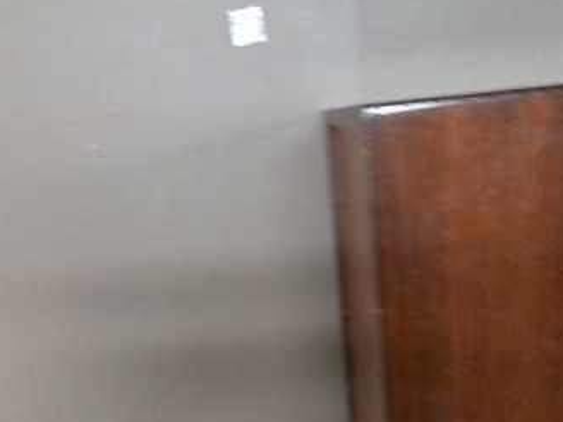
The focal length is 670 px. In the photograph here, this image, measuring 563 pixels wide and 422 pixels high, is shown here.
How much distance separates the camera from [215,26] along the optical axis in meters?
0.55

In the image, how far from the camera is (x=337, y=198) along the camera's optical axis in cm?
53.2

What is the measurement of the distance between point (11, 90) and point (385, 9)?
0.32 m

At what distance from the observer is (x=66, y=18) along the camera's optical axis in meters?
0.54

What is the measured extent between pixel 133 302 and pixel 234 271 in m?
0.09

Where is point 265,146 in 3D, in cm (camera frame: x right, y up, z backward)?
(-1.5, 5.4, -56.2)

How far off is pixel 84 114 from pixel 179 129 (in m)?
0.08

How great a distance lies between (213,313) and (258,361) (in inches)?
2.28

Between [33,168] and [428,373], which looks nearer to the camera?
[428,373]

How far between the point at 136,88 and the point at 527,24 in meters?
0.32

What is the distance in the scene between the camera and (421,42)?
1.831 ft

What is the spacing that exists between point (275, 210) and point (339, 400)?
0.583ft

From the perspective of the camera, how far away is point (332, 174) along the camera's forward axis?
55.0 cm

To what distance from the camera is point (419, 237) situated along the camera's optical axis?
36.6 cm

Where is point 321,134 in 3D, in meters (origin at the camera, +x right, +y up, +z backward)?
(0.032, 0.063, -0.563)

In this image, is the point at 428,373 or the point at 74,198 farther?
the point at 74,198

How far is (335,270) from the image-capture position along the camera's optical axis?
578 mm

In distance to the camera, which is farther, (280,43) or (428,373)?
(280,43)

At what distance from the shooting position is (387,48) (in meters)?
0.56

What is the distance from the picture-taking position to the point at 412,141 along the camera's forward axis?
360 mm

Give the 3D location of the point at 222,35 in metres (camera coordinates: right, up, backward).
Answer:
(-0.050, 0.145, -0.548)
